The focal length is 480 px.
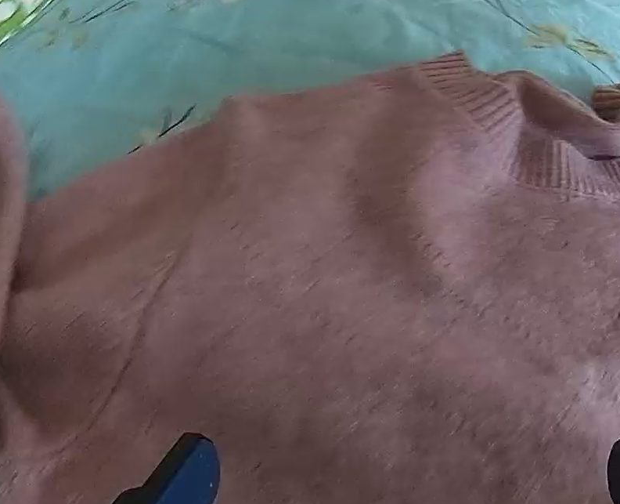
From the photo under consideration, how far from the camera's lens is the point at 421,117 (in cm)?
21.6

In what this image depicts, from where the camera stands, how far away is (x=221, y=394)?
15.0 centimetres

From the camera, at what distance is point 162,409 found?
0.485ft

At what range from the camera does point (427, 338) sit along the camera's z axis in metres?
0.164

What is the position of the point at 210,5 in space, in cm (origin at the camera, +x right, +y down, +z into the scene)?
(-7.7, -17.2, 30.6)

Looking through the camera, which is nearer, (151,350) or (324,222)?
(151,350)

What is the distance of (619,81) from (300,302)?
265 mm

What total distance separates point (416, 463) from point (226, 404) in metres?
0.063

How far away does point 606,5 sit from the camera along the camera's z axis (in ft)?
1.044

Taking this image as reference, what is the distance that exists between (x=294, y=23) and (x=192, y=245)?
189mm

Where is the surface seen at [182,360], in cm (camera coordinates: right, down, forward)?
(-4.3, 3.4, 15.4)

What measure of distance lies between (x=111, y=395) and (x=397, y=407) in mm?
97

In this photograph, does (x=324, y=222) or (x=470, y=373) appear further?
(x=324, y=222)

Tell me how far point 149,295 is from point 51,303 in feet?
0.136

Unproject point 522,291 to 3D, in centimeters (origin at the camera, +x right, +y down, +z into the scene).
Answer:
(8.4, 1.5, 17.9)

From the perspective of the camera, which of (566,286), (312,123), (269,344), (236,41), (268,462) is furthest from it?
(236,41)

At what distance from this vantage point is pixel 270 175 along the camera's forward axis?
7.69 inches

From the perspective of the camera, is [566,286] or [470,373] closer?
[470,373]

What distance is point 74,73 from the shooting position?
0.281m

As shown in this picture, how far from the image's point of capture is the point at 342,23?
0.289 m

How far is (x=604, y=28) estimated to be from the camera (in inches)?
11.69

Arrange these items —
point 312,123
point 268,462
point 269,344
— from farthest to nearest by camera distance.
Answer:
point 312,123
point 269,344
point 268,462

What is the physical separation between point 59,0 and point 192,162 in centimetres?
25.5
